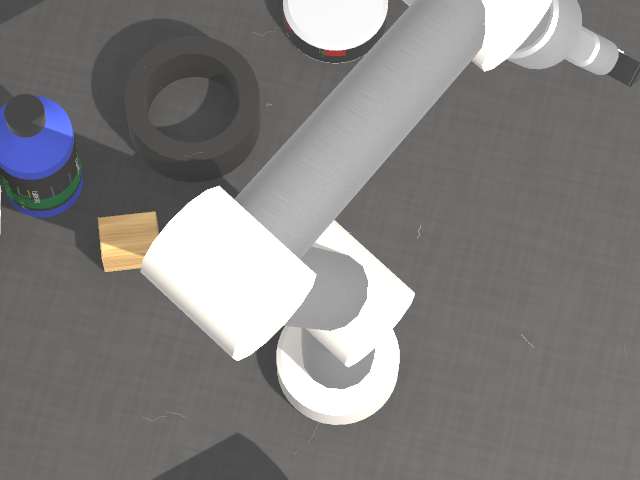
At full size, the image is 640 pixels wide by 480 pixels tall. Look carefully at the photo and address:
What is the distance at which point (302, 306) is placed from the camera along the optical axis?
1.639 metres

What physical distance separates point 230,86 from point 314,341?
0.950 ft

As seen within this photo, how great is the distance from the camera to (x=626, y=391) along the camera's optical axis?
6.566 ft

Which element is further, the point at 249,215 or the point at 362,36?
the point at 362,36

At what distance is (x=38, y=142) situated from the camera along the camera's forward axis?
1938 millimetres

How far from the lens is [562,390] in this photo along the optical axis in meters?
2.001

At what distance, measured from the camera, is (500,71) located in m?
2.089

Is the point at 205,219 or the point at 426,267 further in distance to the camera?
the point at 426,267

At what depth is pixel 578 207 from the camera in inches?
80.75

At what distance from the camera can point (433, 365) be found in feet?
6.587

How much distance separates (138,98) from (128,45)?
0.272 feet

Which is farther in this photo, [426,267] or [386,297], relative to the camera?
[426,267]

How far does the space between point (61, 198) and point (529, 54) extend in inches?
16.59

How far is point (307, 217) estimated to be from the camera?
157.1 cm

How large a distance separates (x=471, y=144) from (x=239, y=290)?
23.10 inches

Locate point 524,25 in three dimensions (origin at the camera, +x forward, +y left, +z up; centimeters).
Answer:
(174.5, -13.9, 14.5)

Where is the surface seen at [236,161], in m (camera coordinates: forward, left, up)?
(2.049, 0.066, 0.062)
